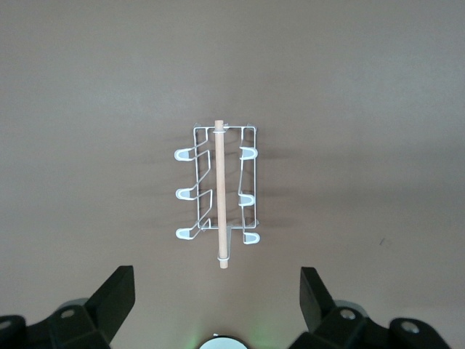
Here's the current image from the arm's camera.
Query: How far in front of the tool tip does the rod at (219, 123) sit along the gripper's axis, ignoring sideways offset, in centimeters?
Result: 28.4
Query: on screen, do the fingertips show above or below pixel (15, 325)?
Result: Above
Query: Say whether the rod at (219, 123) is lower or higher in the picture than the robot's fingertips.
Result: Higher
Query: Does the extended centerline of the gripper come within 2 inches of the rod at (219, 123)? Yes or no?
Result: No
